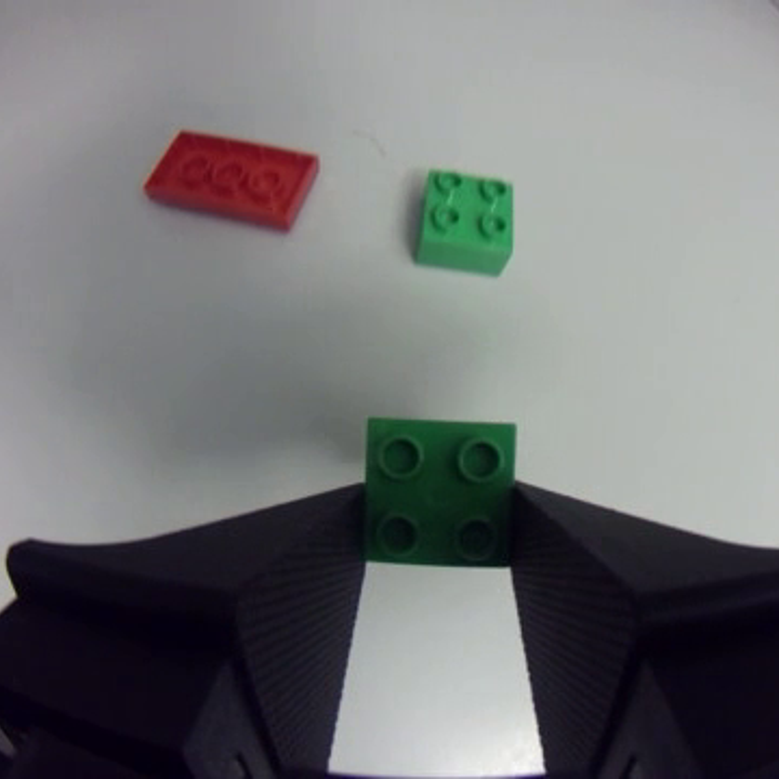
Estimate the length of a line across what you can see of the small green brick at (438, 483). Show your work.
Actual size ≈ 3.1 cm
Edges: (435, 562), (442, 422)
Size in the image = sqrt((442 - 435)^2 + (562 - 422)^2) = 140 px
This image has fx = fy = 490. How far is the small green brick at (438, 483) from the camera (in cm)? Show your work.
Depth = focal length * actual size / size in the image = 490 * 3.1 / 140 = 10.8 cm
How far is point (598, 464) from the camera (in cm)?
16.5
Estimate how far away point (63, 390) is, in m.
0.138
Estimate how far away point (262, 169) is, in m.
0.165
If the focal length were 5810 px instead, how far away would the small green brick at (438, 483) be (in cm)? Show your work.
Depth = focal length * actual size / size in the image = 5810 * 3.1 / 140 = 128.7 cm
